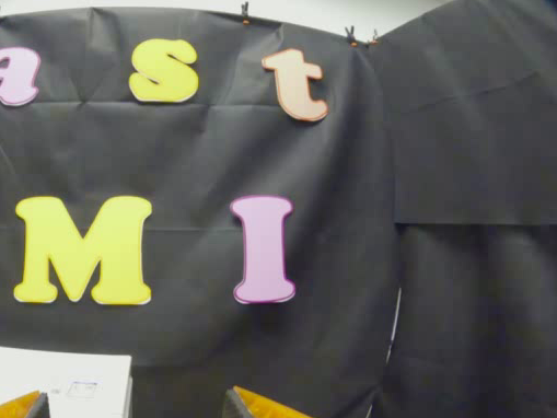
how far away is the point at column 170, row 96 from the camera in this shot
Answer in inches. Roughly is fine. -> Approx. 35 in.
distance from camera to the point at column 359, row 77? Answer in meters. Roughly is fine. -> Approx. 1.13 m.
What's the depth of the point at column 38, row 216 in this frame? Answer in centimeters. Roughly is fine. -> Approx. 70 cm.
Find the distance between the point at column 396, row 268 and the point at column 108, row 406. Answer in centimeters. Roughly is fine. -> Approx. 90 cm.
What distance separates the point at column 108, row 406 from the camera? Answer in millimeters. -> Approx. 404 mm.
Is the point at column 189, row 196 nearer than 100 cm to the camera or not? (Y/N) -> Y.
